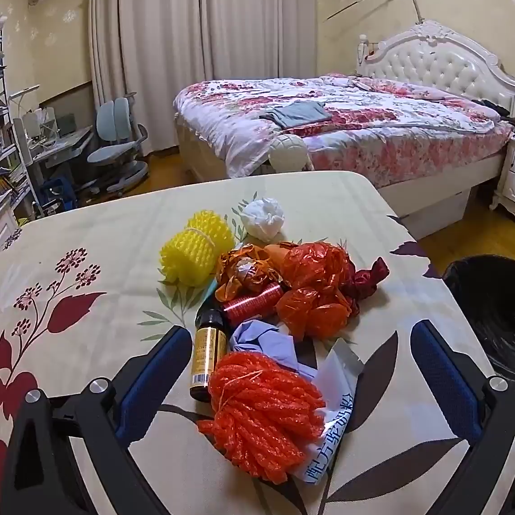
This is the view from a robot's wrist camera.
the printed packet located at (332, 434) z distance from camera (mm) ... 129
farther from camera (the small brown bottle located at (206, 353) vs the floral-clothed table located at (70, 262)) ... floral-clothed table
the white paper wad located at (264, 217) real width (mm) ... 50
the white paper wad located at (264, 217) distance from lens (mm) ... 285
